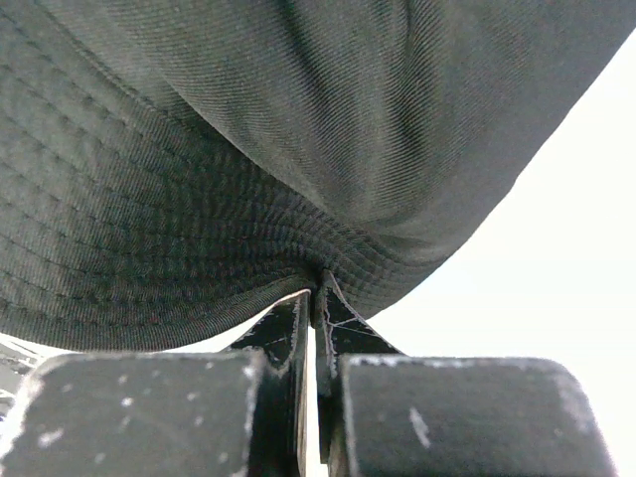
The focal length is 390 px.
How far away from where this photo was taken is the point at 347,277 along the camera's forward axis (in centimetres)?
15.2

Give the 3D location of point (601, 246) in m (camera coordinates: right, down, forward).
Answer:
(0.236, 0.006, 0.319)

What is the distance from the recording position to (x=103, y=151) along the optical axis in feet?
0.337

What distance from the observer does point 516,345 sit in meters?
0.323

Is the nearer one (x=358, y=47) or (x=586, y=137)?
(x=358, y=47)

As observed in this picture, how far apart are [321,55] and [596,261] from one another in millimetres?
332

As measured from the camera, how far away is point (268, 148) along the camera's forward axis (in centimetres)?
10.4

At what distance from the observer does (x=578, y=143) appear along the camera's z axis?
1.024 ft

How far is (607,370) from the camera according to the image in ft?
1.071

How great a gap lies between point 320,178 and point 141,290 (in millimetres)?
64

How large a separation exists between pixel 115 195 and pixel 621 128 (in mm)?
374

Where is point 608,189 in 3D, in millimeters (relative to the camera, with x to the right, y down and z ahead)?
(239, -41, 315)

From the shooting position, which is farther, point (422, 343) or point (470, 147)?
point (422, 343)

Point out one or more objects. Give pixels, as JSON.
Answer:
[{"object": "black hat", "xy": [249, 149]}]

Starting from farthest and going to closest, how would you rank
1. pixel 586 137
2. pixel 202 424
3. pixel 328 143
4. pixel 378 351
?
pixel 586 137 → pixel 328 143 → pixel 378 351 → pixel 202 424

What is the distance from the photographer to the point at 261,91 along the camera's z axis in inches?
3.60

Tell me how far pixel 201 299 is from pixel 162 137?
0.167 feet

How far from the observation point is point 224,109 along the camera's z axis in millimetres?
96
